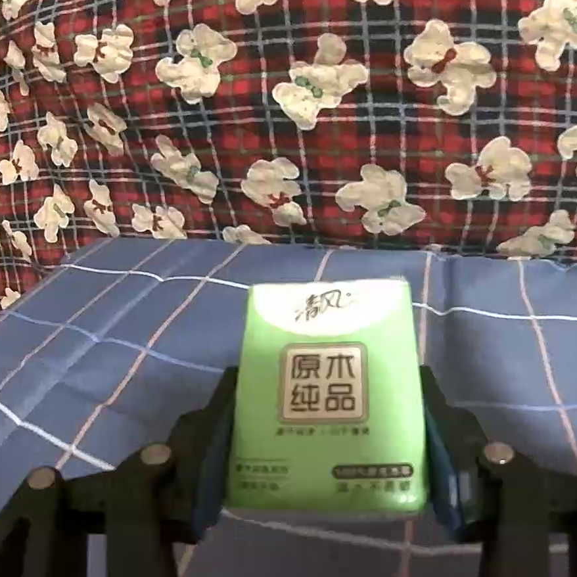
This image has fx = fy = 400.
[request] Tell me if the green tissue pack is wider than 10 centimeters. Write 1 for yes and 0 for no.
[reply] 0
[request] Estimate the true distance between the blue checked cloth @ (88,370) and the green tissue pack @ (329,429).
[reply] 21.8 centimeters
